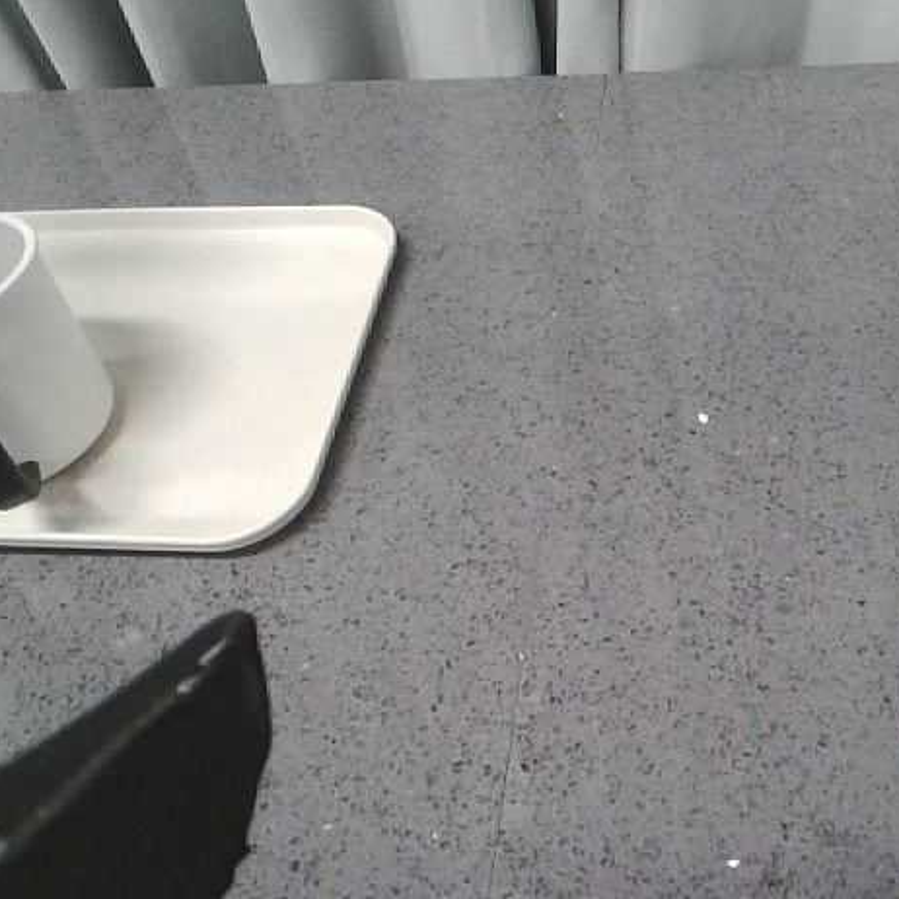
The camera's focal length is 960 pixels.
required lateral move for the white mug at (35,388)	Left
the white mug at (35,388) axial distance ahead of gripper	270 millimetres
